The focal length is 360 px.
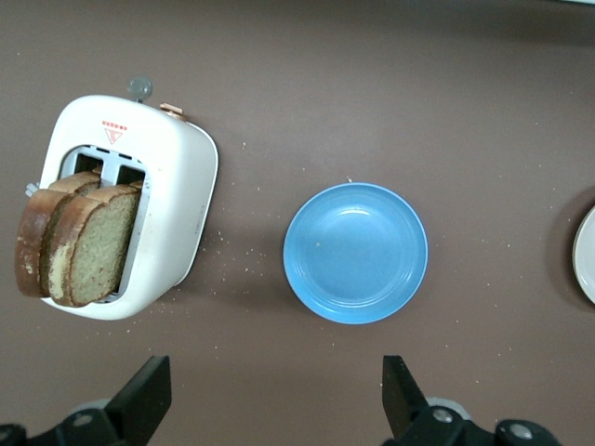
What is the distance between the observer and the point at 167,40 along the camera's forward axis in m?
0.477

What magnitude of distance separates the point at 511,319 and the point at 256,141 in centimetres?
45.9

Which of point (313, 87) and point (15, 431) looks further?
point (313, 87)

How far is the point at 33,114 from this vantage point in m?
0.486

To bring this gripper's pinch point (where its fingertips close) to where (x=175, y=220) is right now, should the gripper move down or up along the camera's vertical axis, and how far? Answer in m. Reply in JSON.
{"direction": "up", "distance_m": 0.069}

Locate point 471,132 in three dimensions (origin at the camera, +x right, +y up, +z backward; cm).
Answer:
(23.9, 13.2, -50.0)

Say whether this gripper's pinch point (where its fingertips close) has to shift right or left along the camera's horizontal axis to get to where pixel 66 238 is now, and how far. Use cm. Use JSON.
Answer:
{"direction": "left", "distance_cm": 17.1}

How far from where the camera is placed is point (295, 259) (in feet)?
1.655

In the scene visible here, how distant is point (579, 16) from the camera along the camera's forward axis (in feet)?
1.588

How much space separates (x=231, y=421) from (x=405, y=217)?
1.325 feet

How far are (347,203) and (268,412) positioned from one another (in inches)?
13.43

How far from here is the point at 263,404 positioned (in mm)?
548

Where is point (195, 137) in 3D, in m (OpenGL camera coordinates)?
(-0.116, 0.100, -0.399)

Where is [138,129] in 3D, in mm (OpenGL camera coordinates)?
(-152, 91, -336)

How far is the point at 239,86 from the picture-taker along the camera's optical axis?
0.486 metres

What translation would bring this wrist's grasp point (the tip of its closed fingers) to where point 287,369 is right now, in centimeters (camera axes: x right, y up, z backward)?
(-0.9, -15.2, -37.7)

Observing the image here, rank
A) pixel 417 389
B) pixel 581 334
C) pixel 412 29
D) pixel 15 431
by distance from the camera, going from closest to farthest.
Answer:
1. pixel 15 431
2. pixel 417 389
3. pixel 412 29
4. pixel 581 334

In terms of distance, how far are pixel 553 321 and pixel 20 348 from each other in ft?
2.616

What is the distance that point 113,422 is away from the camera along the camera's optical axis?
110 mm

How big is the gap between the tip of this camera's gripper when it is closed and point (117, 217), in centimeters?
24.1

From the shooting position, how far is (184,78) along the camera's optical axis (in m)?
0.483

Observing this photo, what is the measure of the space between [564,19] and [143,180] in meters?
0.582

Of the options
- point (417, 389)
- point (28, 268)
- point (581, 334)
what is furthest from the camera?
point (581, 334)

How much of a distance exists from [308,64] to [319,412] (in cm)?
50.9

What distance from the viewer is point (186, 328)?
0.530 m

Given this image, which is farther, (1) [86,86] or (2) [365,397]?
(2) [365,397]

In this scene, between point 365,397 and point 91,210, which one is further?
point 365,397
